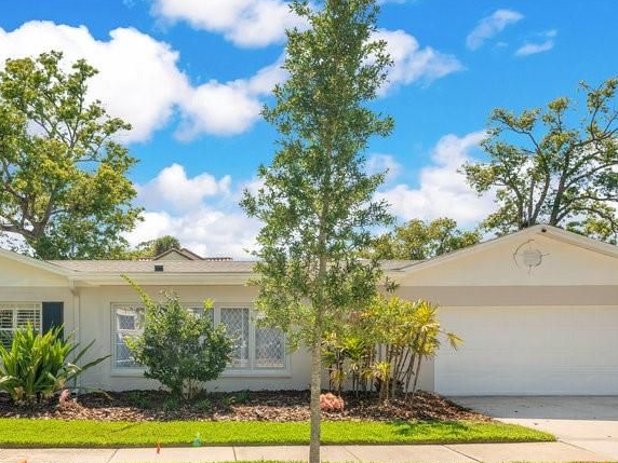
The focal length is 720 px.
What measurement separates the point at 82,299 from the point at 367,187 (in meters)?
9.11

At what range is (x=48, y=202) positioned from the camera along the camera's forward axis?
28161mm

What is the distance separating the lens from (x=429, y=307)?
1389cm

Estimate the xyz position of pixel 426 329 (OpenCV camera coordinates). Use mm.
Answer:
(1993, 1697, 12841)

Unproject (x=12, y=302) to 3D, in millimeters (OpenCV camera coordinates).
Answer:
(-6136, 1491, 14277)

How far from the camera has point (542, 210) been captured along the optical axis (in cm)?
3031

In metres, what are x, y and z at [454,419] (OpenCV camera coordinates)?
(2.26, 2.97, 11.83)

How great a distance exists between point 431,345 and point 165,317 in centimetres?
473

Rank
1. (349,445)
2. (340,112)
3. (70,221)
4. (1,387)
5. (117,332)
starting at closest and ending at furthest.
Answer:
(340,112) → (349,445) → (1,387) → (117,332) → (70,221)

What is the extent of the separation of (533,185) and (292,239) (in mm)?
24726

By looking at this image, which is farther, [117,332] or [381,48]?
[117,332]

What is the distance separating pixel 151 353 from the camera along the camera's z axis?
12.6 metres

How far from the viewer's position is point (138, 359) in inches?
503

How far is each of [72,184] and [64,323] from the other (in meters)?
15.5

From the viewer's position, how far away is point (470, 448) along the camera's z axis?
991 centimetres

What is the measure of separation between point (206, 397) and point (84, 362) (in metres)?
2.94

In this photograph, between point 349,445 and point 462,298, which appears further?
point 462,298

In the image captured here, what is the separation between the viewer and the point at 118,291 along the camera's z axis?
572 inches

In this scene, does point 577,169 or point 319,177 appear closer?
point 319,177

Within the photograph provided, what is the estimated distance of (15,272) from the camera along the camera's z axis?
14.2m

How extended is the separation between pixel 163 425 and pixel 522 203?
75.0ft

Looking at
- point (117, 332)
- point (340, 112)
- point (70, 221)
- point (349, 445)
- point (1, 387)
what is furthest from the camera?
point (70, 221)

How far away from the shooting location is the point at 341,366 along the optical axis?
13859mm
